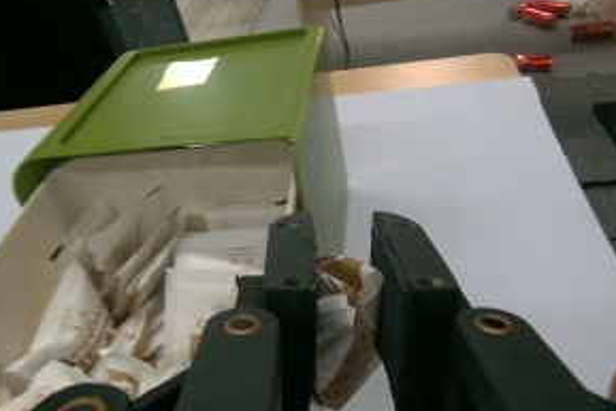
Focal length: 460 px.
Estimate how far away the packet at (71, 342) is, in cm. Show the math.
Actual size ≈ 2.9 cm
Edges: (41, 324), (94, 356)
Size in pixels = √((94 − 41)² + (356 − 324)²) = 62 px
Distance from the camera = focal length × actual size / size in pixels = 460 × 2.9 / 62 = 21.5 cm
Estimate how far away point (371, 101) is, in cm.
45.2
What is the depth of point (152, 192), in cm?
24.3
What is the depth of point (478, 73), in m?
0.481
